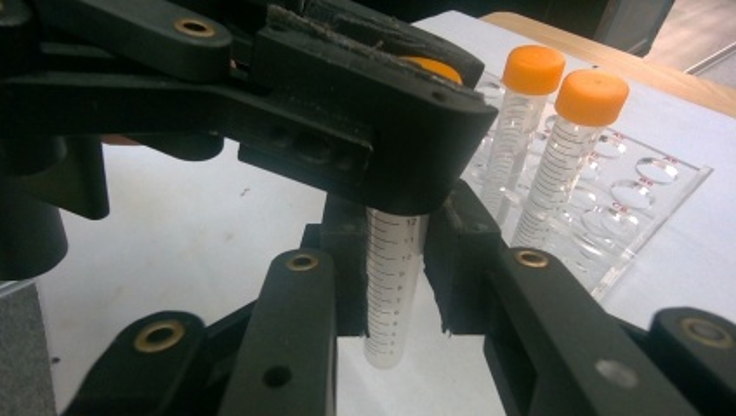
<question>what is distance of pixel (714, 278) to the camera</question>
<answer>Approx. 0.213 m</answer>
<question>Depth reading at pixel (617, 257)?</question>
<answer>Approx. 0.140 m</answer>
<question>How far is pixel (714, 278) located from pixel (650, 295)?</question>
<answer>Approx. 0.043 m</answer>
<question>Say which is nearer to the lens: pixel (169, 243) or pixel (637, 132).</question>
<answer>Pixel (169, 243)</answer>
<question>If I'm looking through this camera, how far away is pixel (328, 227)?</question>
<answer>Approx. 0.077 m</answer>
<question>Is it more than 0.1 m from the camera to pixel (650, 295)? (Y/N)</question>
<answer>Y</answer>
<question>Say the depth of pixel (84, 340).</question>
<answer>Approx. 0.196 m</answer>
